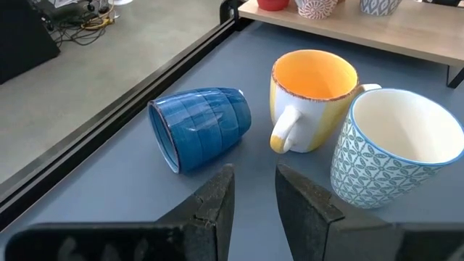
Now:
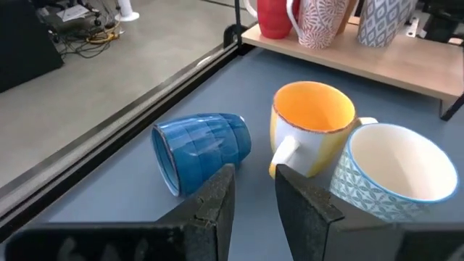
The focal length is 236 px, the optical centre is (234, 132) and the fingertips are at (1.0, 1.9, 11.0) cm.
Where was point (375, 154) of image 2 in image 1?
[379, 121]
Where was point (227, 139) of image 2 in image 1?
[226, 114]
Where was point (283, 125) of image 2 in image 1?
[282, 95]
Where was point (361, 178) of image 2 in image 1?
[365, 144]
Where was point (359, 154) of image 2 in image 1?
[363, 120]
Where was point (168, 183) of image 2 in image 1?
[168, 160]
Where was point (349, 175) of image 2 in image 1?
[352, 142]
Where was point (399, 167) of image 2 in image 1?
[404, 132]
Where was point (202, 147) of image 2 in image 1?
[200, 122]
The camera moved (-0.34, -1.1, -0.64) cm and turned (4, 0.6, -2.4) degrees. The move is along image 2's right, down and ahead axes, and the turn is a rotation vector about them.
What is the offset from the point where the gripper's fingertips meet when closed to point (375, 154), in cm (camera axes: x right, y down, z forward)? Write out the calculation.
In image 1: (379, 121)
Lens distortion: small
Without the rotation = (379, 121) rotated by (-4, -0.6, 2.4) degrees = (376, 143)
Parallax in y = 143 − 154 = -11 px
Pixels from centre = 143 − 132 = 11 px
Depth = (focal length × move down − pixels from centre × move ahead) / parallax = (236 × (-1.1) − 11 × (-0.64)) / (-11) = (-259.6 − (-7.04)) / (-11) = -252.56 / (-11) = 23.0 cm
Right of the camera ≈ 13.9 cm
Down from the camera ≈ 2.2 cm
Offset = (right, down, depth) − fingertips = (13.9, 2.2, 23.0) − (1.0, 1.9, 11.0) = (12.9, 0.3, 12.0) cm
Between the fingers? no
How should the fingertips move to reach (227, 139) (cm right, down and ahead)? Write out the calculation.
In image 1: (226, 114)
Lens distortion: small
Without the rotation = (226, 114) rotated by (-4, -0.6, 2.4) degrees = (224, 130)
Parallax in y = 130 − 139 = -9 px, too small to triangulate
Depth by eye ≈ 26.1 cm
Right of the camera = (x − centre x) × depth / focal length = (227 − 234) × 26.1 / 236 = -0.8 cm
Down from the camera = (y − centre y) × depth / focal length = (139 − 132) × 26.1 / 236 = 0.8 cm
Offset = (right, down, depth) − fingertips = (-0.8, 0.8, 26.1) − (1.0, 1.9, 11.0) = (-1.8, -1.1, 15.1) cm
Between the fingers? no
